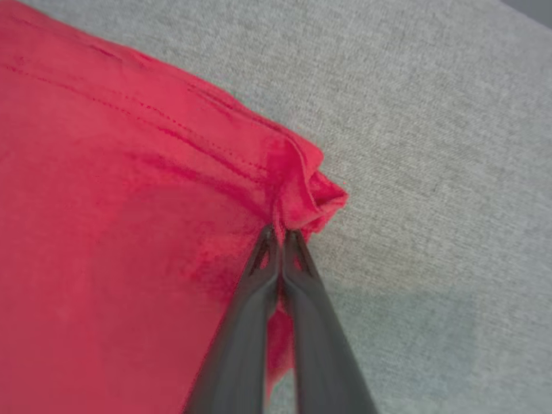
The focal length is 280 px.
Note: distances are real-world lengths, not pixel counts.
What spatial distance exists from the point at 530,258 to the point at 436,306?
0.153 ft

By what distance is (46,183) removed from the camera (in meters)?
0.100

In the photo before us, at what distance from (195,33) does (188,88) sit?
0.070ft

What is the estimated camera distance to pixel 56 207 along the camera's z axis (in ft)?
0.331

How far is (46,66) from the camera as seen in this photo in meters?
0.097

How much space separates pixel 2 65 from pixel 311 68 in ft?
0.376

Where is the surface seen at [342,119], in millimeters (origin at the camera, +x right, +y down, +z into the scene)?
(25, -33, 109)

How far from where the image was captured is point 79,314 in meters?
0.104

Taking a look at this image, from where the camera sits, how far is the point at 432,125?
0.113 m

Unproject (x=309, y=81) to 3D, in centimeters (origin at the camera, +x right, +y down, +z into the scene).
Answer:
(1.3, -4.8, 10.7)

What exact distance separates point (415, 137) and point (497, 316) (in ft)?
0.275

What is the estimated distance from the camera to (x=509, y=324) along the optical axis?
0.394ft

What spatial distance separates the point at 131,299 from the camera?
106mm

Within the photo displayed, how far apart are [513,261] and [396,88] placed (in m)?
0.087

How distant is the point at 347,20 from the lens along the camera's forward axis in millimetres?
110

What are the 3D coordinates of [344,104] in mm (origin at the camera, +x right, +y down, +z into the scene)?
(26, -39, 109)

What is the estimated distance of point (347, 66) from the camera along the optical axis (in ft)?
0.358

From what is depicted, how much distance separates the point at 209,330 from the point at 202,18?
118 millimetres
